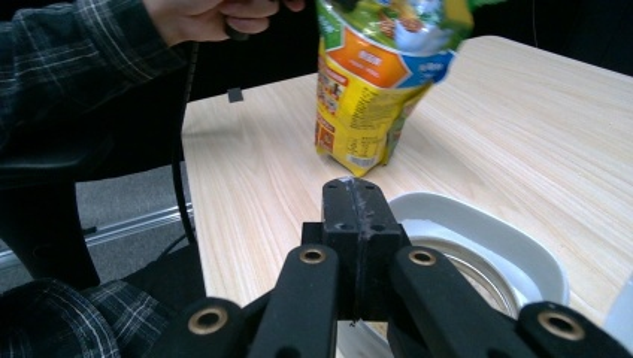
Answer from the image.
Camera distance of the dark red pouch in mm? not in frame
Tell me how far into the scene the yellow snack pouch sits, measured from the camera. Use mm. 236 mm
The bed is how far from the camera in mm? no bed in view
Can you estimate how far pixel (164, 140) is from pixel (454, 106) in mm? 1027 mm
